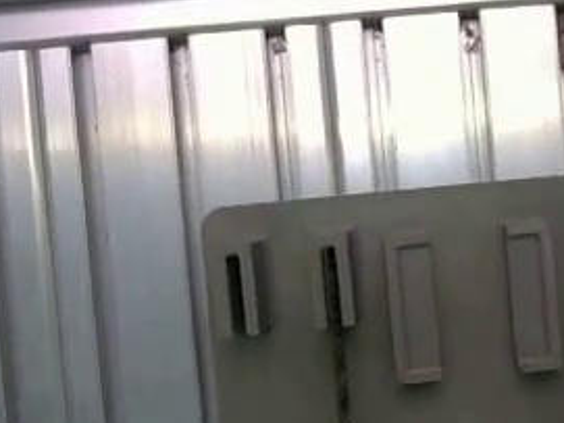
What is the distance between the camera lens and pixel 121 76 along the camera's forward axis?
353 mm

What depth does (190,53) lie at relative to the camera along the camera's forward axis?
0.349m

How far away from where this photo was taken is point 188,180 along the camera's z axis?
0.351 metres

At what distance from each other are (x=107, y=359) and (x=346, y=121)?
0.453 feet

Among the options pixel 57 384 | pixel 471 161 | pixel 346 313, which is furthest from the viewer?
pixel 57 384

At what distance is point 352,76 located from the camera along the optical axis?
0.340 metres

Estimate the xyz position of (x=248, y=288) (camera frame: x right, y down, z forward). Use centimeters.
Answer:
(-1.2, 2.9, 31.3)

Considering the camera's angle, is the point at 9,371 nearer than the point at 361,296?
No

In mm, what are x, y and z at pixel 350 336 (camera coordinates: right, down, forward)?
(28, 50, 329)

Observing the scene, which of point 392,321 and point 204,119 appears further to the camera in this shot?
point 204,119

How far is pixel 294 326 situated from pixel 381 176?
0.070 m

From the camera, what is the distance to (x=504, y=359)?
319mm

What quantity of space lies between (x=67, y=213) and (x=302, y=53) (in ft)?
0.381

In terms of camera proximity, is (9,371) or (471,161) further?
(9,371)

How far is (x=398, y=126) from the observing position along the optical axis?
336 mm

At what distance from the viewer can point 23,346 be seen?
0.358 metres

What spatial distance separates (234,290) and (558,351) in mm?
127

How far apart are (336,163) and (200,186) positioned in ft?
0.184

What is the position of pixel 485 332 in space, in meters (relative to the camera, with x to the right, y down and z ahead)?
(0.081, 0.048, 0.320)

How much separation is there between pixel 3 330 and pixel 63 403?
1.52 inches

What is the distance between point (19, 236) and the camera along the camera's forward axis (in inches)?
14.10

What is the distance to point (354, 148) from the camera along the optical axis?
13.35 inches

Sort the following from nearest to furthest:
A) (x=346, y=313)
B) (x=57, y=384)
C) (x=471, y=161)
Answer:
(x=346, y=313) → (x=471, y=161) → (x=57, y=384)
